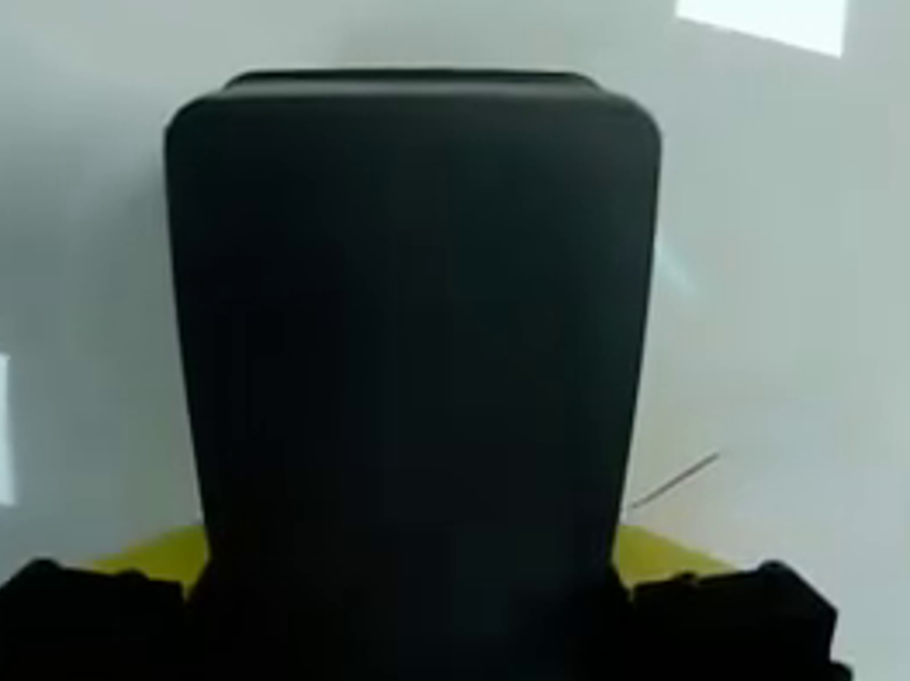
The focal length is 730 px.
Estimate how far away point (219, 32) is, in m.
0.101
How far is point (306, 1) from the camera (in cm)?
10.0
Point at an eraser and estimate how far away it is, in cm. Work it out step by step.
Position in the image: (413, 423)
Endpoints: (195, 444), (628, 444)
Apparent size = 628 - 195 = 433 px
True size ≈ 4.9 cm
Depth = focal length · true size / apparent size = 730 · 4.9 / 433 = 8.3 cm
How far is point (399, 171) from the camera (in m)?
0.069
